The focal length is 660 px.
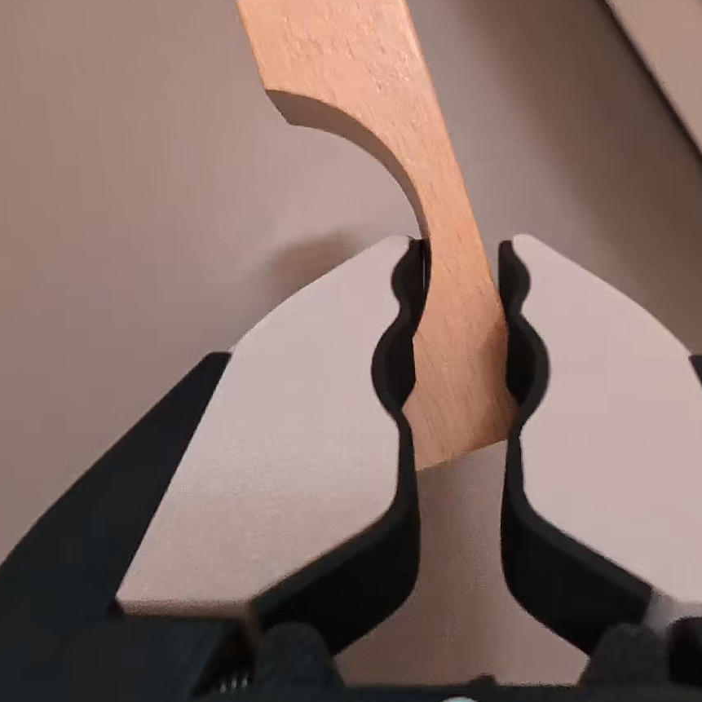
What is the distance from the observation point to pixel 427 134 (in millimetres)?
115

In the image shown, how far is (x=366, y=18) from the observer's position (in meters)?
0.113

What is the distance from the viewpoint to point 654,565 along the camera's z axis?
0.065 metres

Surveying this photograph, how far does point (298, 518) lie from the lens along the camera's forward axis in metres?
0.076

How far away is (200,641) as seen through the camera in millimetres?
67

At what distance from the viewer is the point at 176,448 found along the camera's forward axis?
8.6 centimetres
